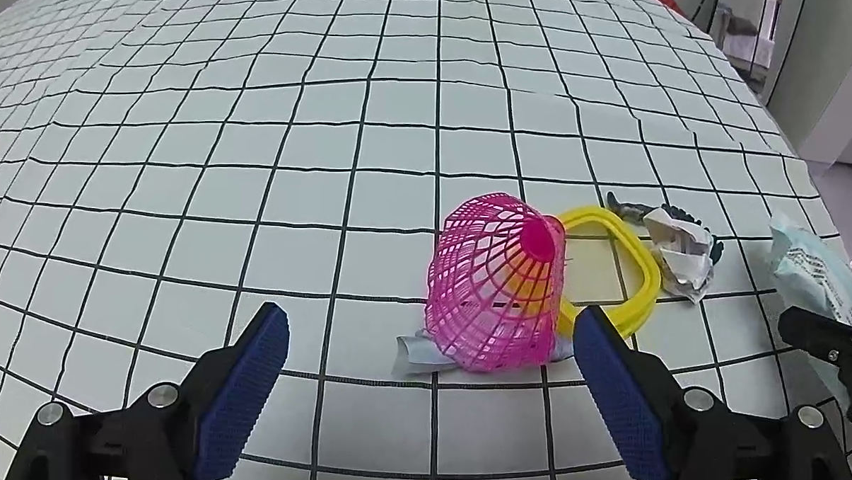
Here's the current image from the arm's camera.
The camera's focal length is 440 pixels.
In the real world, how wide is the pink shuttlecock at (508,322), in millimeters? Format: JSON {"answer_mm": 44}
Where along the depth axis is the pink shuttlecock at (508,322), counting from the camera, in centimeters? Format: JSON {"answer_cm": 14.0}
